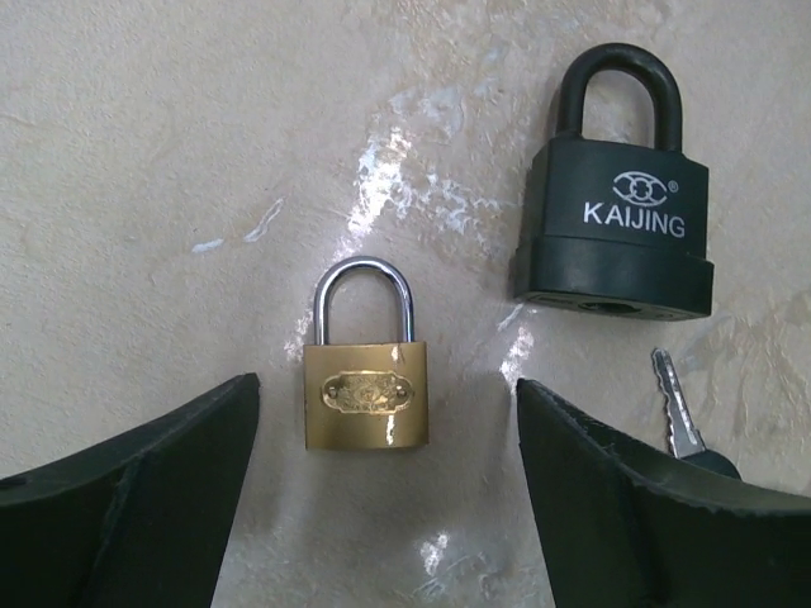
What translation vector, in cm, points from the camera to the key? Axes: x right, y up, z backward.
(9.2, -4.6, -16.5)

